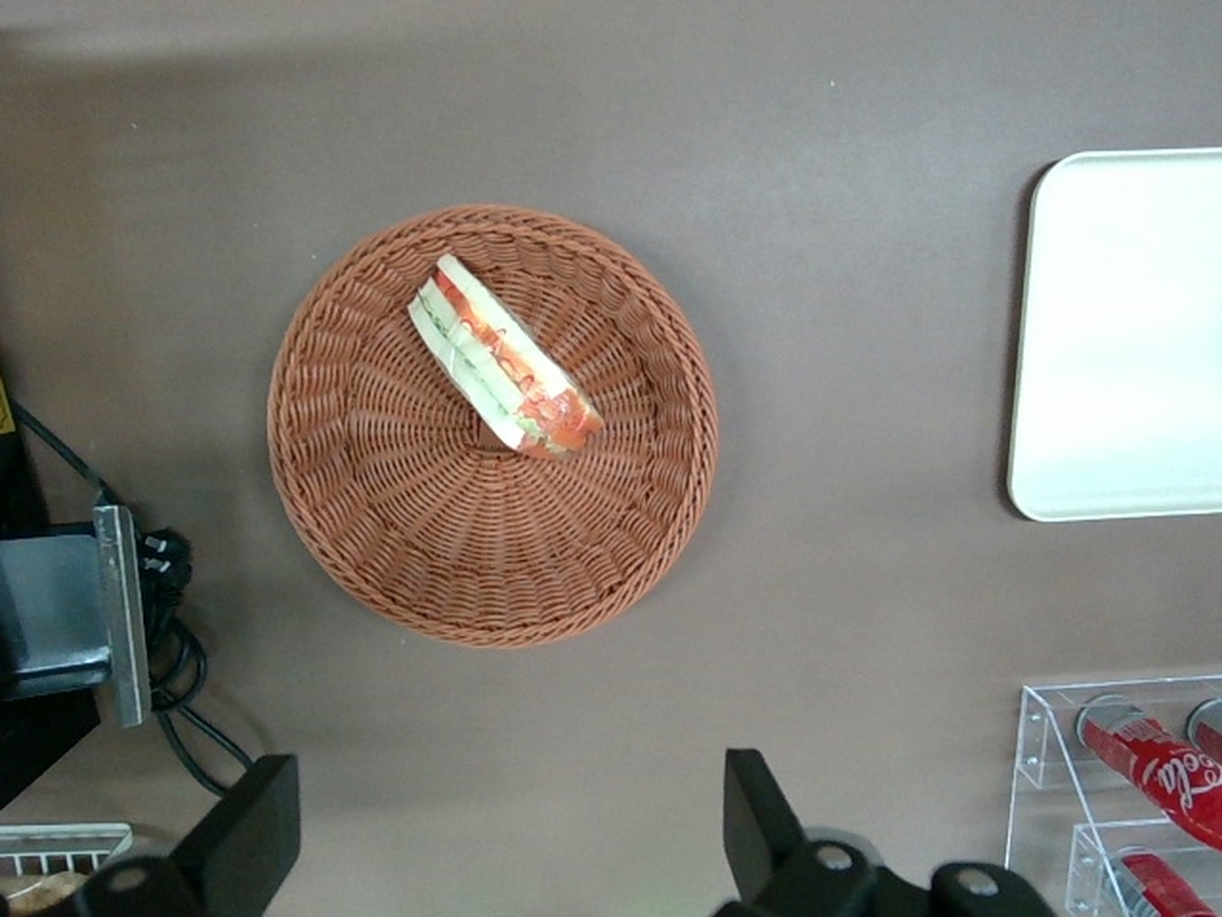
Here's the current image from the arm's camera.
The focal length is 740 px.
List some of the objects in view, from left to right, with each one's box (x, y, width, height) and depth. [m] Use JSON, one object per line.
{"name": "white plastic basket", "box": [0, 823, 134, 54], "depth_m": 0.578}
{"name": "brown wicker basket", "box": [269, 206, 447, 442], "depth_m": 0.526}
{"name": "wrapped sandwich", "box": [409, 254, 194, 204], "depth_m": 0.411}
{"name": "white tray", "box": [1008, 149, 214, 373], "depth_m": 0.546}
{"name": "red soda can", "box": [1077, 695, 145, 155], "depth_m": 0.519}

